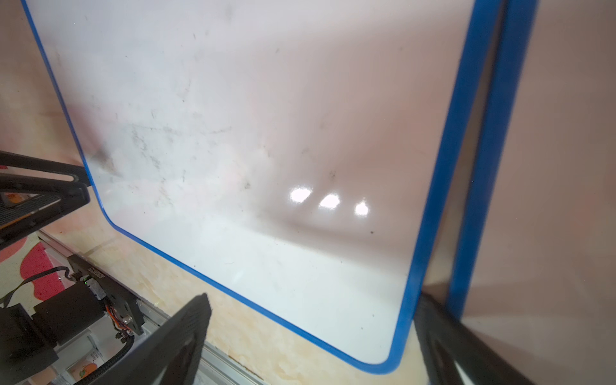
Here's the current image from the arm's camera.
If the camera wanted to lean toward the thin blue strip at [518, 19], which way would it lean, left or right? right
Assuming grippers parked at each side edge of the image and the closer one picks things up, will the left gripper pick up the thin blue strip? no
